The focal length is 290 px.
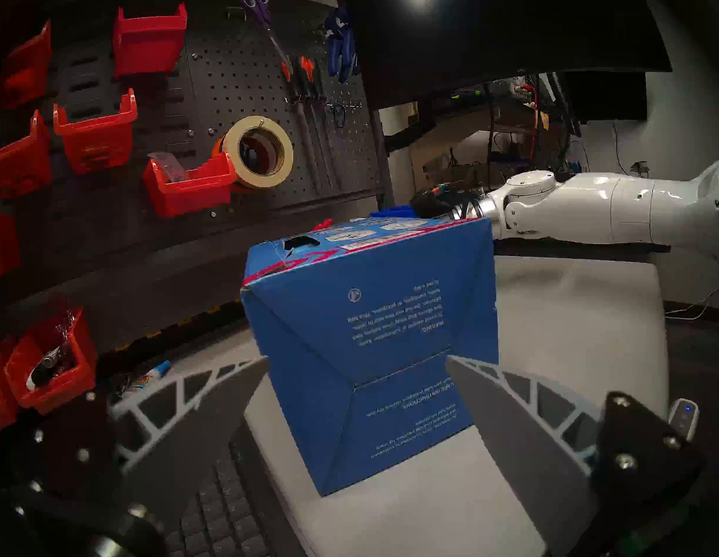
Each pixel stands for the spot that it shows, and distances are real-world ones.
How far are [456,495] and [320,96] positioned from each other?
0.731 metres

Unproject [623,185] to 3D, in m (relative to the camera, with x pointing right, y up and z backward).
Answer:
(0.354, 0.125, -0.320)

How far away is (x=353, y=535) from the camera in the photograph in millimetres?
173

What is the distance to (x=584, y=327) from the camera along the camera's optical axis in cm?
35.0

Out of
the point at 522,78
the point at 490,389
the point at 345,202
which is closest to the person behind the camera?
the point at 490,389

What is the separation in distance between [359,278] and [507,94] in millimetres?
930

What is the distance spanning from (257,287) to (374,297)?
0.074m

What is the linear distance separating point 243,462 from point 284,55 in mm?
646

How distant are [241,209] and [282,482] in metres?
0.482

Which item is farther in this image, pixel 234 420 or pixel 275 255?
pixel 275 255

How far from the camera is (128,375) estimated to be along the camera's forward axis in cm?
43.7

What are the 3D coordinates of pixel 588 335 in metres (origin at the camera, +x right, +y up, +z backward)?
(0.295, -0.073, -0.329)

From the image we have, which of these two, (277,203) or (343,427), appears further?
(277,203)

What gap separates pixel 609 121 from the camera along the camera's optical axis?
144.9 centimetres

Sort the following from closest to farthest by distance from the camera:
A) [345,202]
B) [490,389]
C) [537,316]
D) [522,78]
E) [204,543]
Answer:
[490,389], [204,543], [537,316], [345,202], [522,78]

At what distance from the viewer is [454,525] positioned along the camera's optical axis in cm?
16.7

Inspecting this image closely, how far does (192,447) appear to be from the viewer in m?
0.069

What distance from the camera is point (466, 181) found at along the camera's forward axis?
115.2cm

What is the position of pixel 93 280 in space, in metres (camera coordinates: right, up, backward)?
(-0.426, -0.002, -0.386)

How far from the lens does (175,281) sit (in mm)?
452

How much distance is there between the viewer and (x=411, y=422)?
0.722 feet

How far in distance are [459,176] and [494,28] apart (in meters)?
0.757

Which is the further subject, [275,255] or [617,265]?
[617,265]
